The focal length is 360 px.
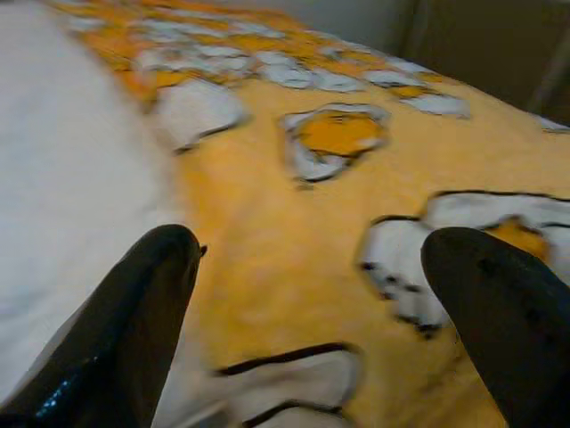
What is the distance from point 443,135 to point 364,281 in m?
0.302

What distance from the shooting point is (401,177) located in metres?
0.379

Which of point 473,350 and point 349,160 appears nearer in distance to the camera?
point 473,350

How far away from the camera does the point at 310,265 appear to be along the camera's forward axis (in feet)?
0.832

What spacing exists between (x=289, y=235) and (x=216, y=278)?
0.060 metres

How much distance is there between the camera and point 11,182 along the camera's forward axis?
297 millimetres

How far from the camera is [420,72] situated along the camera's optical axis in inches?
30.97

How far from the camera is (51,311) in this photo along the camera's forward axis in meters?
0.221

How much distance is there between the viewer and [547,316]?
62 millimetres

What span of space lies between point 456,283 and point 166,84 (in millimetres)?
375

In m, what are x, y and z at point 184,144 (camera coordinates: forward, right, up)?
(0.323, -0.089, 0.059)

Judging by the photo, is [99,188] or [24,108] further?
[24,108]

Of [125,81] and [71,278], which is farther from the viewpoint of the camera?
[125,81]

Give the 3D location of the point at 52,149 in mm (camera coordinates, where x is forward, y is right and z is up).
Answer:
(348, -225, 58)

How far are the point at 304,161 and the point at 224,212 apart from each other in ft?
0.422

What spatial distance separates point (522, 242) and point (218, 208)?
0.283 m

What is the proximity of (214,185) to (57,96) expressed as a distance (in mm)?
309

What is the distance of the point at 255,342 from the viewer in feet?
0.736

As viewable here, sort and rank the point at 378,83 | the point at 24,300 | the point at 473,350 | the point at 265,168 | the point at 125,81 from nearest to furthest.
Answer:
the point at 473,350
the point at 24,300
the point at 265,168
the point at 125,81
the point at 378,83

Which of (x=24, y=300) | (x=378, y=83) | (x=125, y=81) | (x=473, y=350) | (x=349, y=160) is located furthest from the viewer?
(x=378, y=83)

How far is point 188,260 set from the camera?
0.093m

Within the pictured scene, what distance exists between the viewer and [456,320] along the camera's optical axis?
0.089m

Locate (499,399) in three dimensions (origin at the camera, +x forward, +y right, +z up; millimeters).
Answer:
(75, 45, -40)
